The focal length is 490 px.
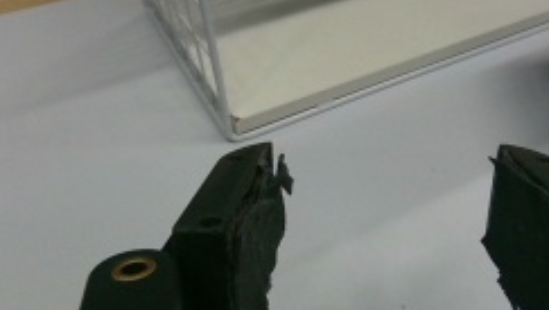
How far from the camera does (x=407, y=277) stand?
19.6 cm

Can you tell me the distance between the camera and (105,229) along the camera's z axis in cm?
23.0

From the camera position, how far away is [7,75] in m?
0.32

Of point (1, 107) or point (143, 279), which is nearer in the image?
point (143, 279)

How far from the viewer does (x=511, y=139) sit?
0.806ft

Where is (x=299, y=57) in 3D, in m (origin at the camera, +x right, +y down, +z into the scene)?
(0.015, -0.056, 0.287)

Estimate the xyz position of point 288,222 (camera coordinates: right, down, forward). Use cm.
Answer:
(0.7, 3.1, 22.2)

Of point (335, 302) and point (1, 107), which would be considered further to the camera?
point (1, 107)

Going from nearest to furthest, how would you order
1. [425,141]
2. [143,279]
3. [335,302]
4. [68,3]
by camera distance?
[143,279]
[335,302]
[425,141]
[68,3]

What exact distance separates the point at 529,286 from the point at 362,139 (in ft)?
0.57

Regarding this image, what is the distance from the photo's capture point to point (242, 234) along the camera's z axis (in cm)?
8.0

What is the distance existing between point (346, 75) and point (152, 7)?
6.44 inches

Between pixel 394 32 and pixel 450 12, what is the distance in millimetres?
46

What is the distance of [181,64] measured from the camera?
0.31m

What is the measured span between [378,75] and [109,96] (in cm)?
15.6

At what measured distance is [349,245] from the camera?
210 millimetres

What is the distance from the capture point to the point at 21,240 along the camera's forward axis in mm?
230

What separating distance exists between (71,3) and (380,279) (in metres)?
0.31

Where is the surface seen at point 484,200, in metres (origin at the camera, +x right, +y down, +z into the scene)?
(0.099, 0.021, 0.220)

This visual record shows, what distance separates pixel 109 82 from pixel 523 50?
0.26m

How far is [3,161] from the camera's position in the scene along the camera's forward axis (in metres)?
0.27

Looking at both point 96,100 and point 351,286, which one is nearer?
point 351,286

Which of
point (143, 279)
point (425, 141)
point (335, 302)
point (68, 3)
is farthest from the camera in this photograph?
point (68, 3)
